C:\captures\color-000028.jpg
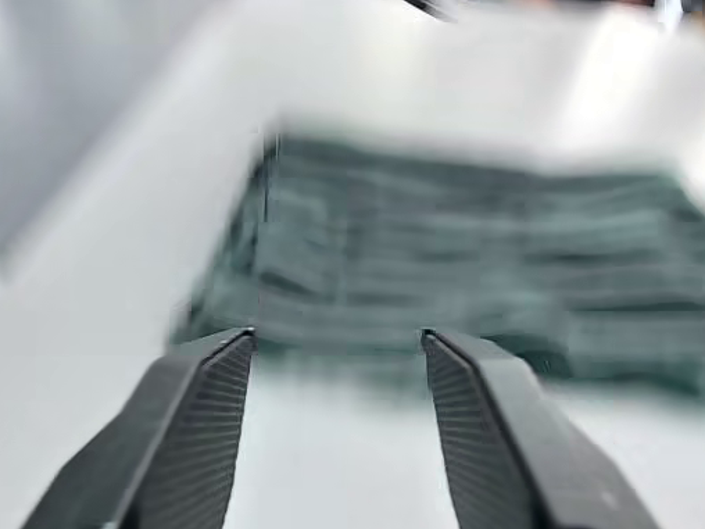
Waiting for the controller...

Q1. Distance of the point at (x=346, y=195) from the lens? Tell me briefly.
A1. The point at (x=346, y=195) sits about 30.5 centimetres away.

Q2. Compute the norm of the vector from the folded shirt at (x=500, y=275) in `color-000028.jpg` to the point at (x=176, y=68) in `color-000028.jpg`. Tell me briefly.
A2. The distance is about 39.8 centimetres.

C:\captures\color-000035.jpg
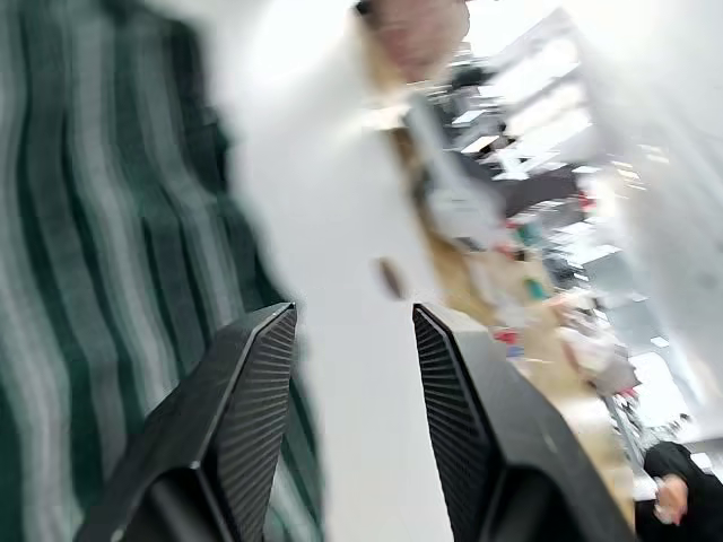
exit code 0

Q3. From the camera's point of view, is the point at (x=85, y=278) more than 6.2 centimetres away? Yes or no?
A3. yes

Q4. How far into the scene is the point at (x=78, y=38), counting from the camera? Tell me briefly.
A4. About 16.3 centimetres from the camera.

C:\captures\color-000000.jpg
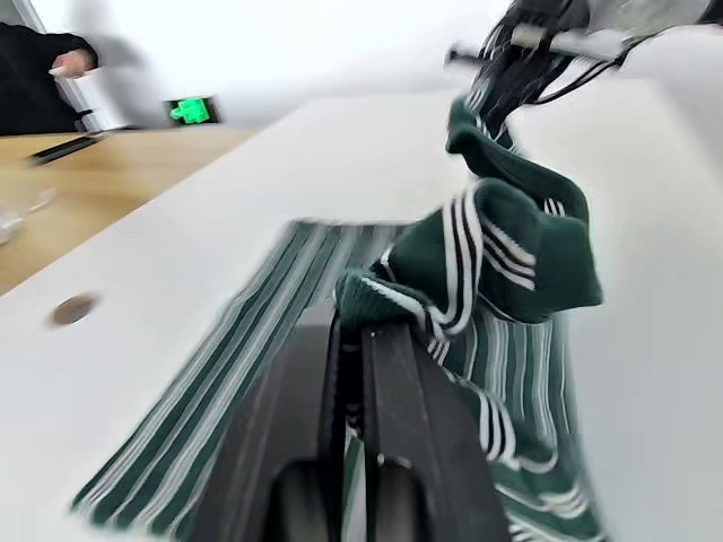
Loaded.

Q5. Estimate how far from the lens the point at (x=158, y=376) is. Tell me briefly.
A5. 25.4 centimetres.

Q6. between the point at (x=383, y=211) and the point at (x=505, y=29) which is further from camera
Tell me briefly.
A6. Probably the point at (x=383, y=211).

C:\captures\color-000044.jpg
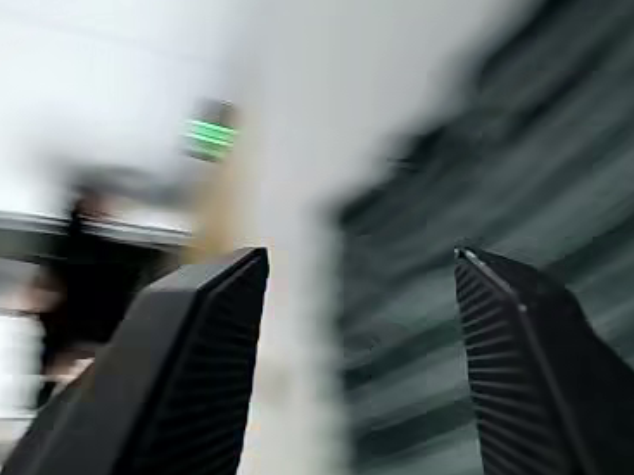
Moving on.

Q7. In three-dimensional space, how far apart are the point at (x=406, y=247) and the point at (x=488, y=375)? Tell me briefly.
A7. 24.9 centimetres

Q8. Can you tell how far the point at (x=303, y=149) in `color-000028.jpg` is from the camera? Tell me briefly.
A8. The point at (x=303, y=149) in `color-000028.jpg` sits about 34.4 centimetres away.

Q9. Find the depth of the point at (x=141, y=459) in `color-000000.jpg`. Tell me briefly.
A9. 20.7 centimetres or so.

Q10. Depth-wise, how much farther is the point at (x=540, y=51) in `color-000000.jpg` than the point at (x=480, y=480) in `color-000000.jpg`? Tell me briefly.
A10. It's 17.6 centimetres deeper.

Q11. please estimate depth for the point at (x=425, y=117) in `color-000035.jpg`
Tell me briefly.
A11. 50.7 centimetres, roughly.

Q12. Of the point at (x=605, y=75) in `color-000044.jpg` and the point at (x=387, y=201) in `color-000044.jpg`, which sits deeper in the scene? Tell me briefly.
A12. That would be the point at (x=387, y=201) in `color-000044.jpg`.

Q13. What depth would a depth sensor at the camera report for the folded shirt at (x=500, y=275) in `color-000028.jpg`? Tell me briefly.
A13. About 25.7 centimetres from the camera.

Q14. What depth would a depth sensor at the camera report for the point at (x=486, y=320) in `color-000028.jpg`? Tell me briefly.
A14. About 22.6 centimetres from the camera.

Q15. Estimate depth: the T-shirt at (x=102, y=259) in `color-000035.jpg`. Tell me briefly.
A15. That's 13.6 centimetres.

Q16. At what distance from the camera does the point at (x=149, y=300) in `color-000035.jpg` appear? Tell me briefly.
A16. It's about 14.4 centimetres away.

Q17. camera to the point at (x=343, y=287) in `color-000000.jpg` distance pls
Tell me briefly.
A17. Estimated at 8.4 centimetres.

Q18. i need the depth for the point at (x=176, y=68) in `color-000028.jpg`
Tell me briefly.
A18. It's roughly 46.1 centimetres from the lens.

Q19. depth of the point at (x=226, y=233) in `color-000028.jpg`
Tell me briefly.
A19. About 26.0 centimetres from the camera.

